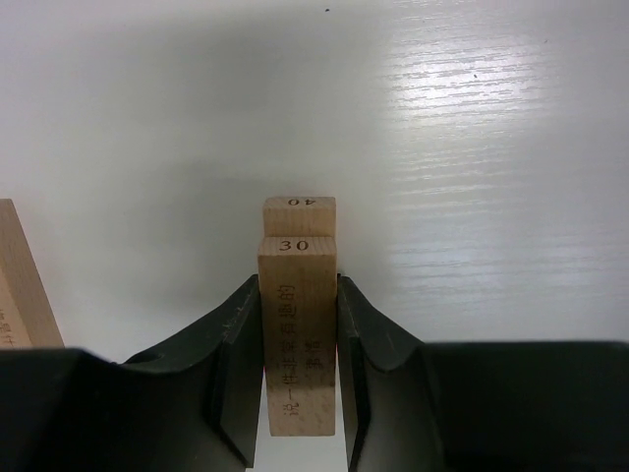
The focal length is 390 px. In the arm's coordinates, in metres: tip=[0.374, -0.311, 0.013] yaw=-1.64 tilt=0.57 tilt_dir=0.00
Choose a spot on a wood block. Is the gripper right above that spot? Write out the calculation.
Wood block: pixel (296, 265)
Spot straight below the gripper: (300, 284)
Error right in the picture ≈ 0.001 m
Error up in the picture ≈ 0.018 m
Picture right, in the arm's axes = (cos(yaw), sin(yaw)) = (cos(-1.64), sin(-1.64)) = (-0.069, -0.998)
Picture up, in the arm's axes = (-sin(yaw), cos(yaw)) = (0.998, -0.069)
Move = error right × picture right + error up × picture up = 0.001 × (-0.069, -0.998) + 0.018 × (0.998, -0.069) = (0.018, -0.002) m
Goal = tip + move = (0.374, -0.311) + (0.018, -0.002) = (0.392, -0.313) m
Length of the move = √(0.018² + (-0.002)²) = 0.018 m
Lined up (within 0.02 m)? 0.018 < 0.02, so yes
